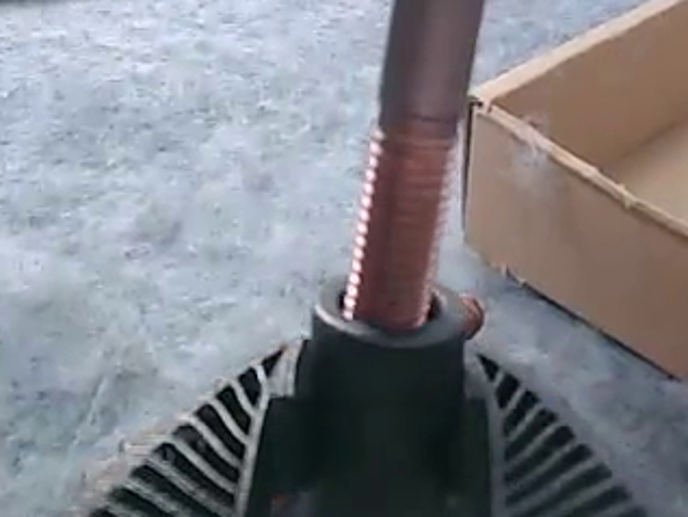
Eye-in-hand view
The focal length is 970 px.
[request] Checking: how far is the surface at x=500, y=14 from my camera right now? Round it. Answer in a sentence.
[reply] The distance from the camera to the surface at x=500, y=14 is 35 cm.
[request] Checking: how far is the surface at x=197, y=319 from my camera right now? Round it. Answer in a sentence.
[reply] The distance from the camera to the surface at x=197, y=319 is 24 cm.
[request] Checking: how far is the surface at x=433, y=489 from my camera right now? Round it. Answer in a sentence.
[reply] The distance from the camera to the surface at x=433, y=489 is 12 cm.
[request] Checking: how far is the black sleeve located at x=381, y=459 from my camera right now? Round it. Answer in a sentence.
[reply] The distance from the camera to the black sleeve located at x=381, y=459 is 12 cm.
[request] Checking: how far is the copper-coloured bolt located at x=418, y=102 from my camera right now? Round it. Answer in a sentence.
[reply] The distance from the camera to the copper-coloured bolt located at x=418, y=102 is 10 cm.
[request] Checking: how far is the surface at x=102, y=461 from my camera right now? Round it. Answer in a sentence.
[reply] The distance from the camera to the surface at x=102, y=461 is 21 cm.
